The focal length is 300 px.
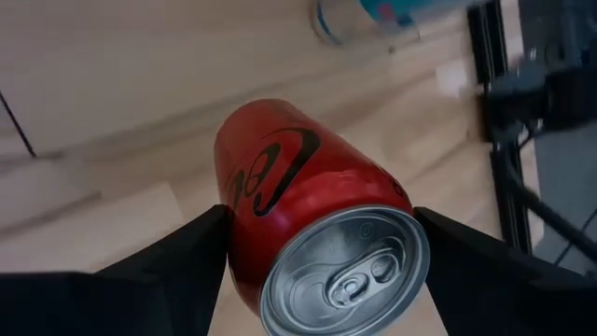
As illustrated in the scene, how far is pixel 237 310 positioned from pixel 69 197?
19.3 centimetres

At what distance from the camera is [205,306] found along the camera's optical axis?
0.082 m

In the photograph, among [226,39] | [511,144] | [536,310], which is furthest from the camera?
[511,144]

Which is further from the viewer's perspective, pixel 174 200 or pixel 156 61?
pixel 174 200

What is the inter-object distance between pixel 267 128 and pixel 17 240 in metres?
0.238

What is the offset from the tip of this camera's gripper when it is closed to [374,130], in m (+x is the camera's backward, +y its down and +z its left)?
(-0.299, -0.074, -0.090)

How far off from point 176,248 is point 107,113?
0.187m

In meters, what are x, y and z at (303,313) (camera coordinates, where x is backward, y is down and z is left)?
(-0.089, 0.042, -0.001)

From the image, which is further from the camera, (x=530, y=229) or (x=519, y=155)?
(x=530, y=229)

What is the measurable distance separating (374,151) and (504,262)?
35.3 centimetres

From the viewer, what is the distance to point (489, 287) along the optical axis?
0.069m

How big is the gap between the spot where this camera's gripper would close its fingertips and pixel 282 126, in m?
0.040

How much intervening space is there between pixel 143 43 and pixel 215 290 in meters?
0.205

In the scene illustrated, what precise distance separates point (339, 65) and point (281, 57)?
6.9 cm

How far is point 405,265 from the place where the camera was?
94mm

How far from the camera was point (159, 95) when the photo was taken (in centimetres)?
22.9

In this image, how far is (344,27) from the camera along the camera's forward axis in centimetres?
28.9

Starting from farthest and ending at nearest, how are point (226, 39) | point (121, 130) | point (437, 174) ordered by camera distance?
point (437, 174) > point (226, 39) > point (121, 130)

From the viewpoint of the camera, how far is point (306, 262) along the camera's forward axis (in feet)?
0.278

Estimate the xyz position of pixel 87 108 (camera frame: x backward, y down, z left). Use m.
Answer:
(-0.205, -0.043, 0.147)

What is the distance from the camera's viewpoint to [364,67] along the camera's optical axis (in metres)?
0.392

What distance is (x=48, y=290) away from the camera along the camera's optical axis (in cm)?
3.5

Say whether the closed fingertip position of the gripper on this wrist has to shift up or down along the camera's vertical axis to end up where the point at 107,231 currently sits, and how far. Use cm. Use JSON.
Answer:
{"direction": "down", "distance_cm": 3.2}

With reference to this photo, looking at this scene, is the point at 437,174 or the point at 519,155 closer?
the point at 437,174

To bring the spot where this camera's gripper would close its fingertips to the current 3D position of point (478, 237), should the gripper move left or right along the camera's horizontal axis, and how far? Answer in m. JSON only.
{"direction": "right", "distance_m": 0.038}

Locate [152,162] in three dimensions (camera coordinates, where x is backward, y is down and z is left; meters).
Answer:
(-0.270, -0.007, 0.133)

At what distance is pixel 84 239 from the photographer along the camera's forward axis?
0.247m
